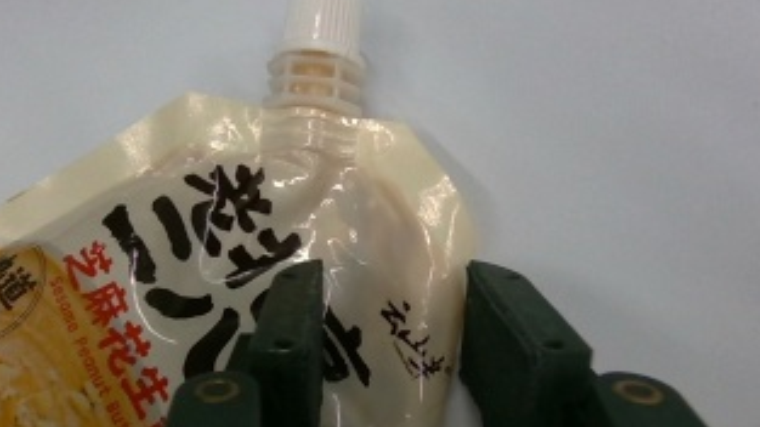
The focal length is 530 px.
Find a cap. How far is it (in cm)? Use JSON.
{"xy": [326, 10], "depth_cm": 11.1}
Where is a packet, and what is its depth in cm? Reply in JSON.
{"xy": [23, 340], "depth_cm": 10.1}
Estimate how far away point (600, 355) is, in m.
0.106
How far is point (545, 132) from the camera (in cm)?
12.0
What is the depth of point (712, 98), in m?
0.118
